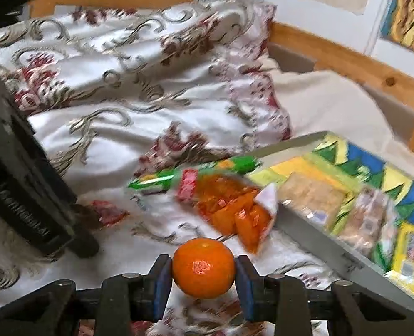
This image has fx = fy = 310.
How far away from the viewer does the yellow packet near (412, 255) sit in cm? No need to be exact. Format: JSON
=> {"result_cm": 27}
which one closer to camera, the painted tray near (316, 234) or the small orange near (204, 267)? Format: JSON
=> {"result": "small orange"}
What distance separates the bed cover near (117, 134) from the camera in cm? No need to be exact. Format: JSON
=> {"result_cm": 33}
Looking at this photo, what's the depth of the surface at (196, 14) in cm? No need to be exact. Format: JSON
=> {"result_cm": 56}
